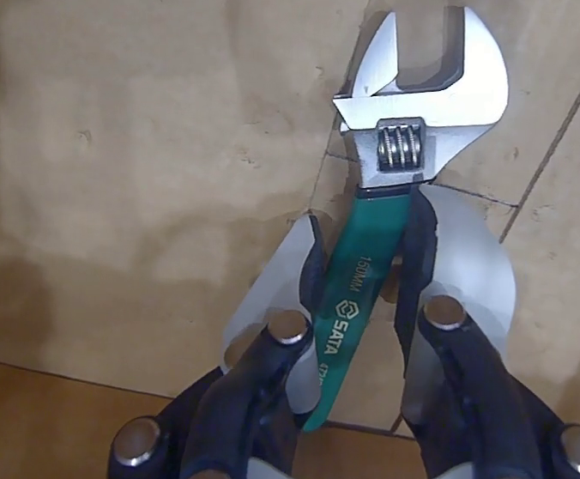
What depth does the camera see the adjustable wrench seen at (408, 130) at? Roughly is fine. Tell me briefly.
Maybe 107 millimetres.
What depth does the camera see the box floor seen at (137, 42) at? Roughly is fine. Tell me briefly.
Maybe 107 millimetres.
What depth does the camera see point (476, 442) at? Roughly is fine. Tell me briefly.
Maybe 62 millimetres.
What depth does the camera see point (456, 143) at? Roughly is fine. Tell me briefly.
Maybe 107 millimetres.
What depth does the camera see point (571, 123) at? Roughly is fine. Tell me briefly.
Maybe 100 millimetres.
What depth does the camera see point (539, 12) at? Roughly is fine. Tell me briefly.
Maybe 89 millimetres.
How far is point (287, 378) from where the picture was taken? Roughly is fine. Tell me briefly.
Around 81 millimetres.
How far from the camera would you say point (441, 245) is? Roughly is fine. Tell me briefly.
Looks like 95 millimetres.
